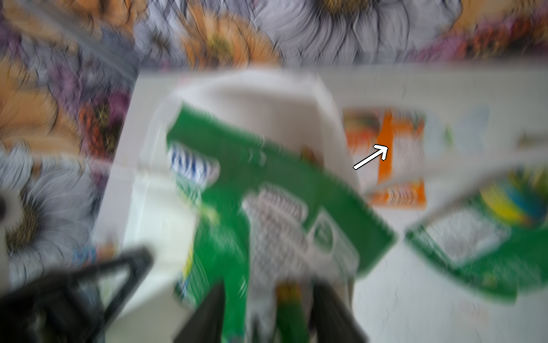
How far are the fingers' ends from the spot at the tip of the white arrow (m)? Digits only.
0.301

